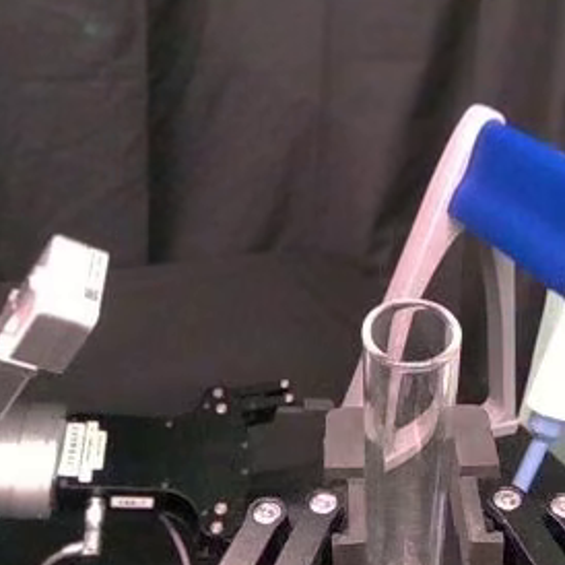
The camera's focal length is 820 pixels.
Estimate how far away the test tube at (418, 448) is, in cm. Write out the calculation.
Real size ≈ 1.5 cm
Opposite edges: (366, 448), (450, 448)
Size in the image = 450 - 366 = 84 px
Distance from the camera = focal length * real size / size in the image = 820 * 1.5 / 84 = 14.6 cm
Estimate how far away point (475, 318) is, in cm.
103.3
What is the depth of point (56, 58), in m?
0.74
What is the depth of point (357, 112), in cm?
88.8
